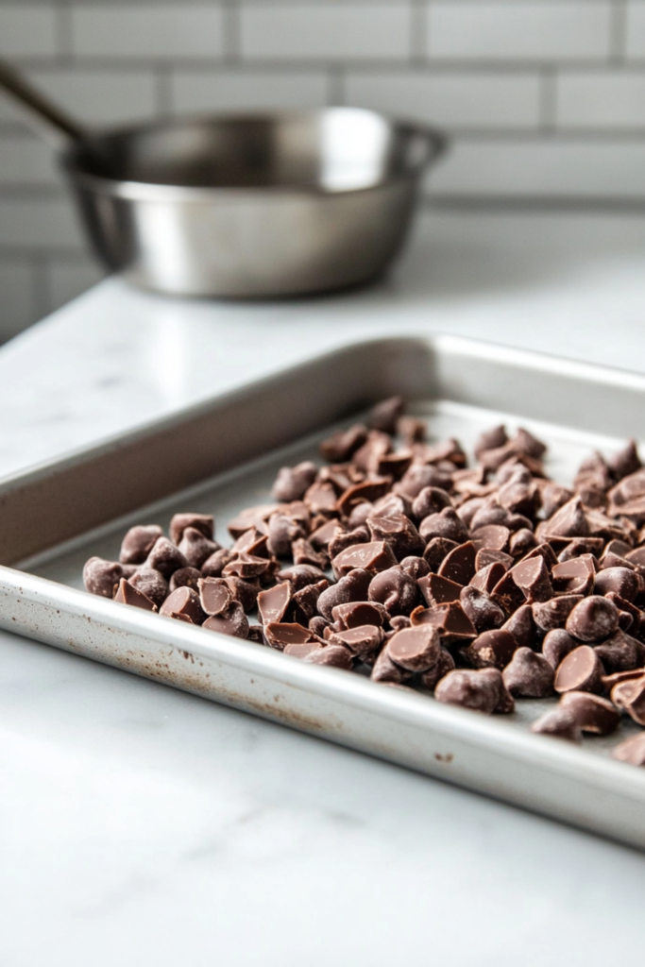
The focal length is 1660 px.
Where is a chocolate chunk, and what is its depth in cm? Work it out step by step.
Pixel: (475, 690)
Edges: (437, 685), (512, 698)
Size in pixels = sqrt((512 - 437)^2 + (698 - 685)^2) = 76 px
True size: about 1.9 cm
Distance from the camera = focal length * true size / size in pixels = 1660 * 1.9 / 76 = 41.5 cm
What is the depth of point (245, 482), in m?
0.552
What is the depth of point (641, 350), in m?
0.604
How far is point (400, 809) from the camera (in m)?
0.397
